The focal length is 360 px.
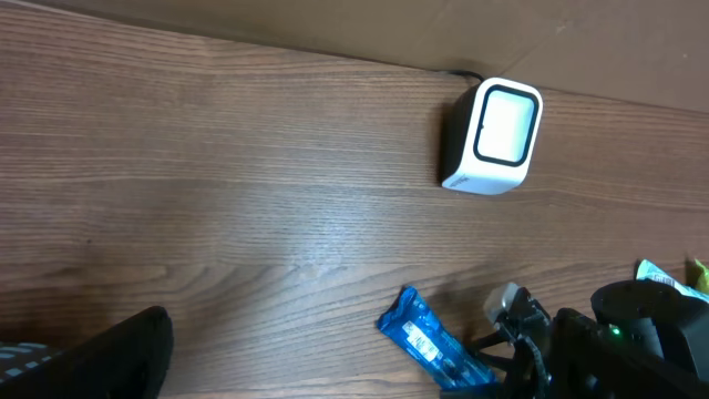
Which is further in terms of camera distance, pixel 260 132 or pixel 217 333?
pixel 260 132

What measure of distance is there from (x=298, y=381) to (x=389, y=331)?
11.1 centimetres

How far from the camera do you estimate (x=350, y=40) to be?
42.5cm

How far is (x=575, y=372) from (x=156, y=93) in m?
0.429

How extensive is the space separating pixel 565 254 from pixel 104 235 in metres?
0.560

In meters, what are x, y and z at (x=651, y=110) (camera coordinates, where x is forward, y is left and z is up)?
(0.595, -0.493, 0.151)

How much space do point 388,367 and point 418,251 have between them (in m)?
0.137

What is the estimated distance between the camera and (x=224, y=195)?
0.385 metres

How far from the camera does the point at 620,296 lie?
28.1 cm

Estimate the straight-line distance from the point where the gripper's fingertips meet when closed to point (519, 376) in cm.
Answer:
29.6

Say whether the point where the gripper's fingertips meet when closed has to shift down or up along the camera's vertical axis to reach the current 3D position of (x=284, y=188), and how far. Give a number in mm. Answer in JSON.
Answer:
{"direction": "up", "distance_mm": 47}

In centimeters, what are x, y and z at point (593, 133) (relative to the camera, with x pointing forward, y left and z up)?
(54.9, -36.4, 10.3)

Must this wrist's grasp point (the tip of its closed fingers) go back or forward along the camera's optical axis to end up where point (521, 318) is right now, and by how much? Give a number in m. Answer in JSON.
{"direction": "forward", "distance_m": 0.228}

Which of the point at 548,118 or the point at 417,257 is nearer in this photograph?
the point at 417,257

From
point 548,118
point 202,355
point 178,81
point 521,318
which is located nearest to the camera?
point 521,318

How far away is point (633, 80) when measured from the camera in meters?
0.516

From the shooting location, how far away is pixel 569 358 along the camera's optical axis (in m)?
0.082

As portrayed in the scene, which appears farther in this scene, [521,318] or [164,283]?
[164,283]

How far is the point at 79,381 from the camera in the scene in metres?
0.064

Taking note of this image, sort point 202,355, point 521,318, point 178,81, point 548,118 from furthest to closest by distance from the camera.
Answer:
point 548,118 → point 178,81 → point 202,355 → point 521,318

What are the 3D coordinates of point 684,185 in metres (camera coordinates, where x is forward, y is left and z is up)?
(0.588, -0.540, 0.025)

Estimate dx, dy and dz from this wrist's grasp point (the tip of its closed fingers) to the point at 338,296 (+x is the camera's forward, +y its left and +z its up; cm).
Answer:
(30.8, 2.0, -7.3)

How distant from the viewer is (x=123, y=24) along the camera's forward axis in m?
0.384

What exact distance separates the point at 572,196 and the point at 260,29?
1.557 ft

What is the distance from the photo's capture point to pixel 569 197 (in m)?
0.517

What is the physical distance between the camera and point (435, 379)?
1.357 feet

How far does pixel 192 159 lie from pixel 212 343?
19.1 centimetres
